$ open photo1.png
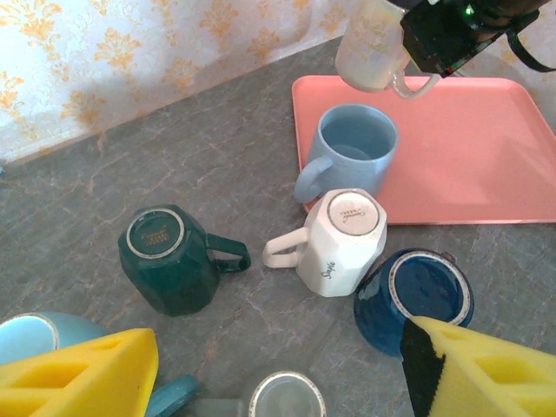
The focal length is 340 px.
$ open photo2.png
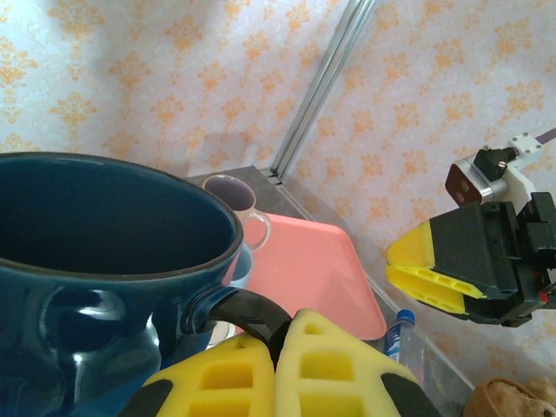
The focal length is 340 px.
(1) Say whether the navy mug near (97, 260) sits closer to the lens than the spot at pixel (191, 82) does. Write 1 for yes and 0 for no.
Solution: 1
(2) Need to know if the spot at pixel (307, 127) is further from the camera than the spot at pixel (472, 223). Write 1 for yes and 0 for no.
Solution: 1
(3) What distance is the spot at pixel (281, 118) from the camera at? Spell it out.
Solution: Seventy-nine centimetres.
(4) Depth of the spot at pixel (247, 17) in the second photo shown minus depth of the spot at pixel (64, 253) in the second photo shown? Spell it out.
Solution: Forty-one centimetres.
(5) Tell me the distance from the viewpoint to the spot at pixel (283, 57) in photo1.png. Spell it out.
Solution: Fifty-nine centimetres.
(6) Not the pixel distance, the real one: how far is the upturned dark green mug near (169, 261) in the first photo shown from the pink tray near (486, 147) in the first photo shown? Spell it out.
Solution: Forty-seven centimetres.
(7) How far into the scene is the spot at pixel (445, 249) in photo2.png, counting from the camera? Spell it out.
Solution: Twenty-two centimetres.
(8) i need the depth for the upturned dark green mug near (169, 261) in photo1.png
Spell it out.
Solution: Twenty-seven centimetres.
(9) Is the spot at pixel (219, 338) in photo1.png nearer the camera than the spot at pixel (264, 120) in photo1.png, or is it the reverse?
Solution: The spot at pixel (219, 338) in photo1.png.
